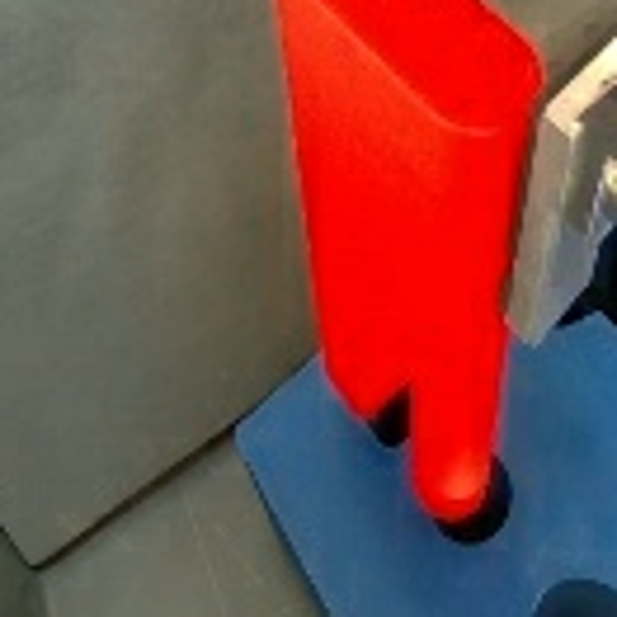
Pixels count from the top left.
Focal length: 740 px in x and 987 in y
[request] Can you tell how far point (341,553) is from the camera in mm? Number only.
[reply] 195
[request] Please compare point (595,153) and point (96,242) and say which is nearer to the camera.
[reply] point (595,153)
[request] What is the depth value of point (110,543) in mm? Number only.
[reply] 272
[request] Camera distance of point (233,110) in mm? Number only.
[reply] 275
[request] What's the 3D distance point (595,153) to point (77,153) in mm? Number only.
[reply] 203
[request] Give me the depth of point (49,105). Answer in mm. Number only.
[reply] 264
